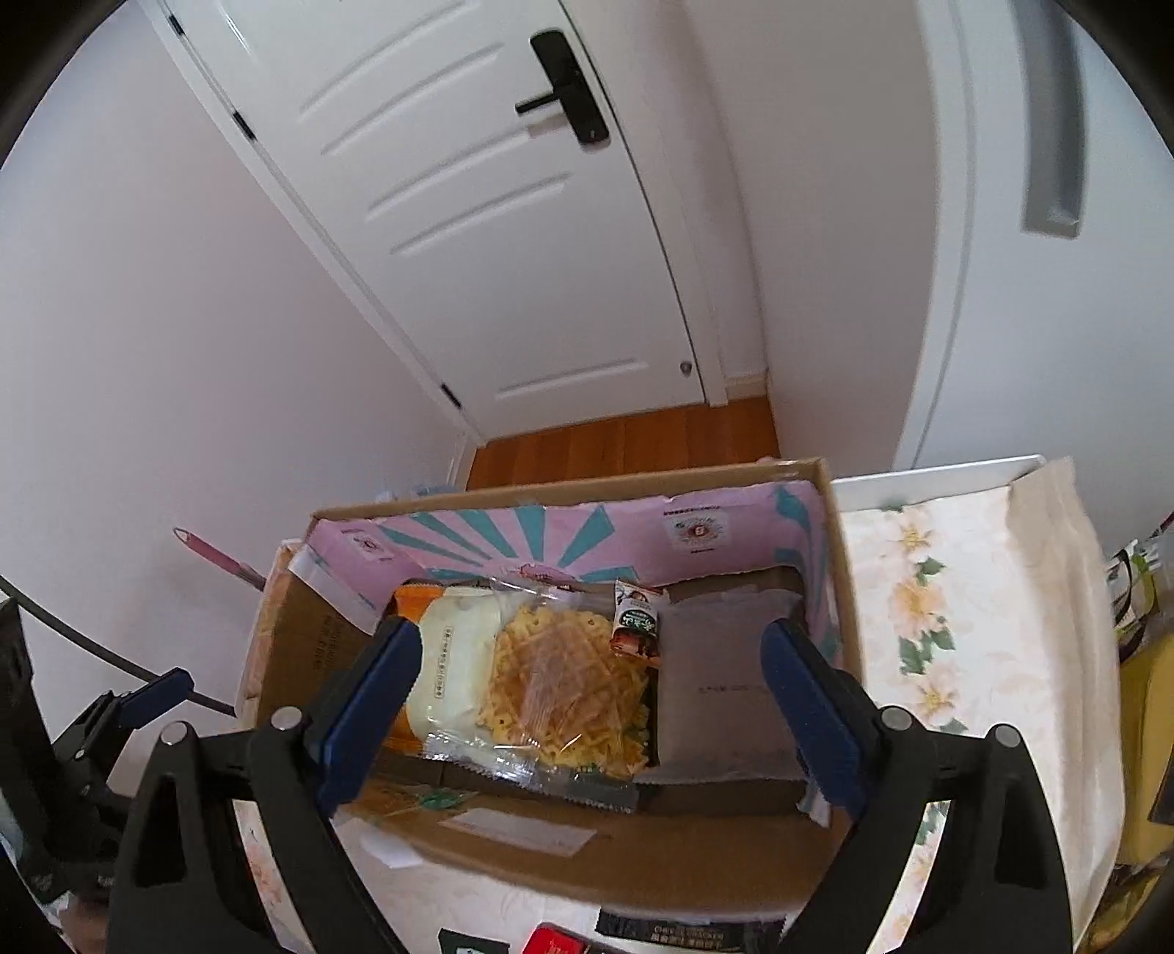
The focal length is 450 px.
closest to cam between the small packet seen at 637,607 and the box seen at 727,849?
The box is in front.
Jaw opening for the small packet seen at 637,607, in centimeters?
Somewhere near 2.4 cm.
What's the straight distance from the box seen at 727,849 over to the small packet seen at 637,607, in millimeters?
Around 134 mm, point to point.
